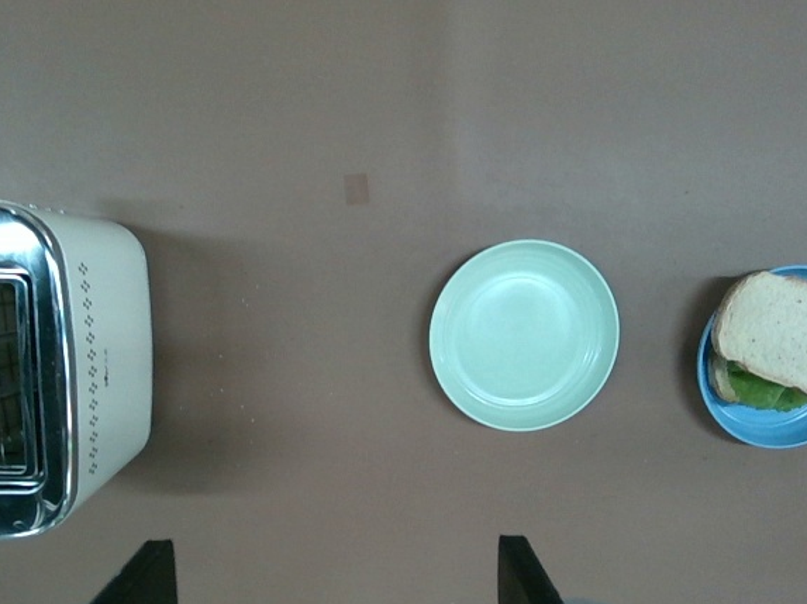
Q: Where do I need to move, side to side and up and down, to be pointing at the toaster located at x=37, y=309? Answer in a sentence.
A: The alignment correction needed for the toaster in the gripper's frame is 8.9 inches left and 2.7 inches up.
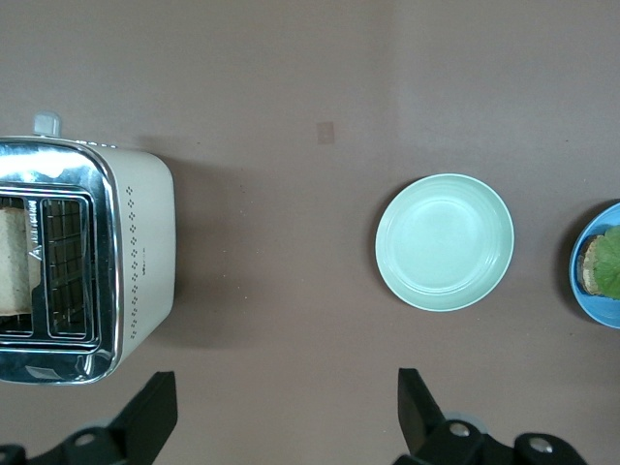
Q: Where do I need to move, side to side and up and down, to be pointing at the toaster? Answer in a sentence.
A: The alignment correction needed for the toaster in the gripper's frame is 8.0 inches left and 1.7 inches up.
